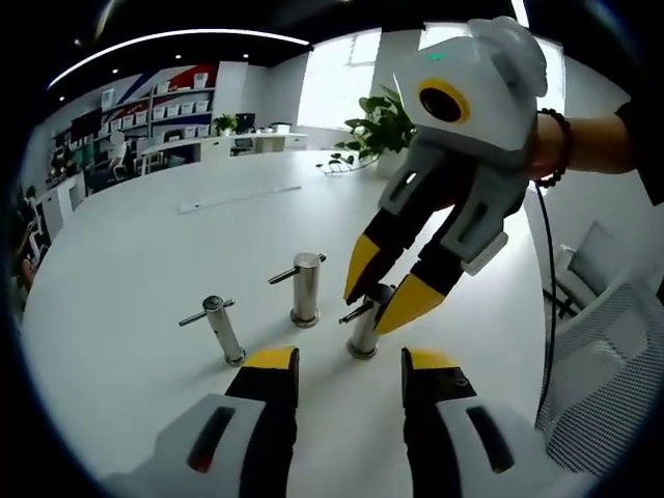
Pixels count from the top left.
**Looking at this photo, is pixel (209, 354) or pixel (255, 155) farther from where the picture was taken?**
Pixel (255, 155).

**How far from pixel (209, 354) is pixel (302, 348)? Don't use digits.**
Eighty millimetres.

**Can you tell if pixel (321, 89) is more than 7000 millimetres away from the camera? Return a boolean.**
False

